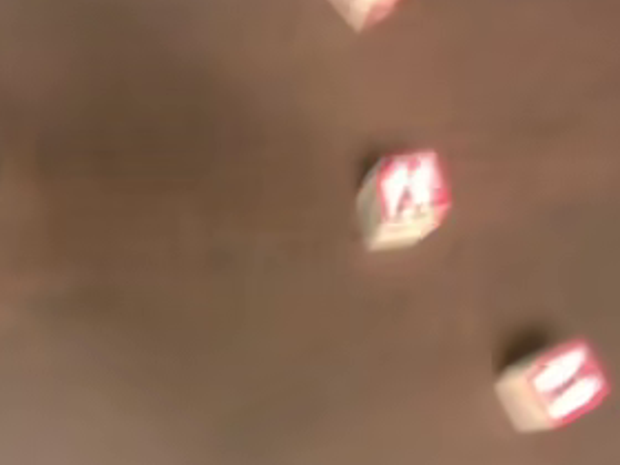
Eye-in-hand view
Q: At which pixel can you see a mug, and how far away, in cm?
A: mug not found
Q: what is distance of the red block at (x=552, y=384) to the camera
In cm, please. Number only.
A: 33.4
